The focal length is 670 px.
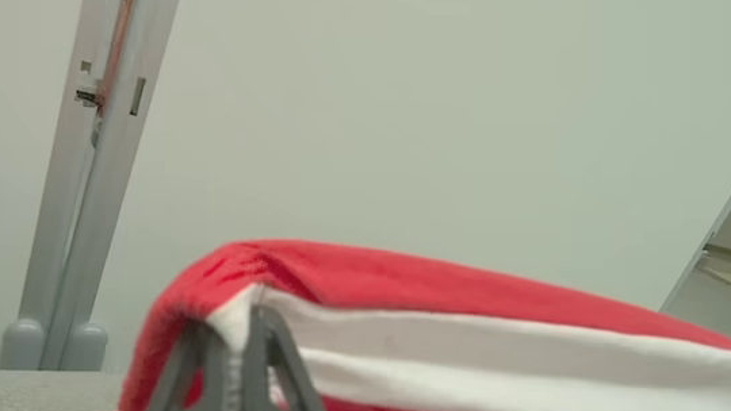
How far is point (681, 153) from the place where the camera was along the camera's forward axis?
106.7cm

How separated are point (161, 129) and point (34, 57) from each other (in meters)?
0.134

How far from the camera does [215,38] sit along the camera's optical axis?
0.617 meters

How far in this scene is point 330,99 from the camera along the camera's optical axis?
71.1cm

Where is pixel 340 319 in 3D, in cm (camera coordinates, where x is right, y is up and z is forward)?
(-0.4, -1.9, 11.2)

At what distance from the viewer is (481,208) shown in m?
0.895

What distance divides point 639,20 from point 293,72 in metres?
0.465

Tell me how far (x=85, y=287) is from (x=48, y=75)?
21.8cm

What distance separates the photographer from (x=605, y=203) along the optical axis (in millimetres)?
1022

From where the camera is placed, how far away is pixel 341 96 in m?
0.717

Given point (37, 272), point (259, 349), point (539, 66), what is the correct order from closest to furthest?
point (259, 349)
point (37, 272)
point (539, 66)

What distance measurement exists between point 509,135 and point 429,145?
0.381ft

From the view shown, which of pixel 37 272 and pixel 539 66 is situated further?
pixel 539 66

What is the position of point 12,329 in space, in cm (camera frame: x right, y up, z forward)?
(-34.9, -12.0, 59.9)

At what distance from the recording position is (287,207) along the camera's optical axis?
0.734 m

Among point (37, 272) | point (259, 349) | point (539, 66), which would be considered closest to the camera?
point (259, 349)

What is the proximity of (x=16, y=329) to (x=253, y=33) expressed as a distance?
373 mm

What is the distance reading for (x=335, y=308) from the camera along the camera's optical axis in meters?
0.110

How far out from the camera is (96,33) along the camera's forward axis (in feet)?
1.819

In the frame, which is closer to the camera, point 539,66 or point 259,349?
point 259,349

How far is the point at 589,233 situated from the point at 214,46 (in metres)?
0.641

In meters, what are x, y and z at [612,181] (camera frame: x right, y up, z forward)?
(0.332, 0.028, 1.010)

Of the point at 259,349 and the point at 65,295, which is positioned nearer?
the point at 259,349
